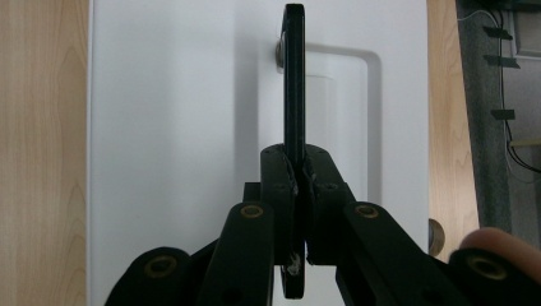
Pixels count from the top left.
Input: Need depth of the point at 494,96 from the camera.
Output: about 126.6 centimetres
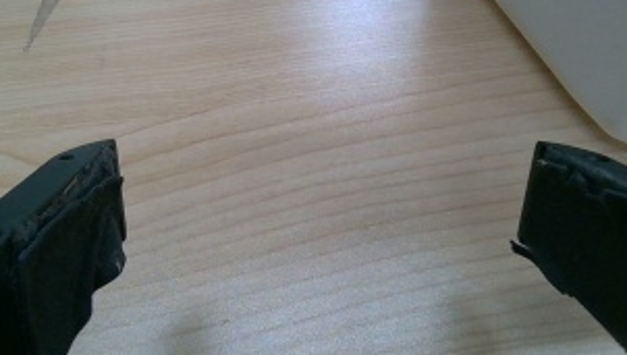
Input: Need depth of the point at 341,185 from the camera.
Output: about 14.0 centimetres
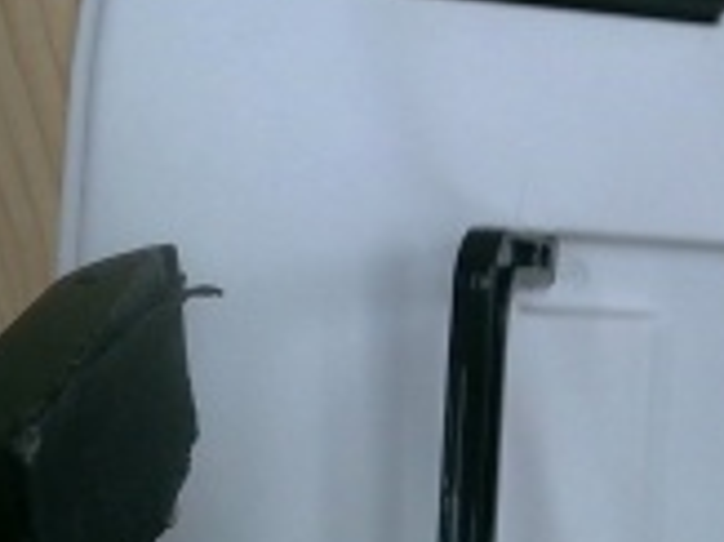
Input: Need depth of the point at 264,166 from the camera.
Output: about 18.0 centimetres
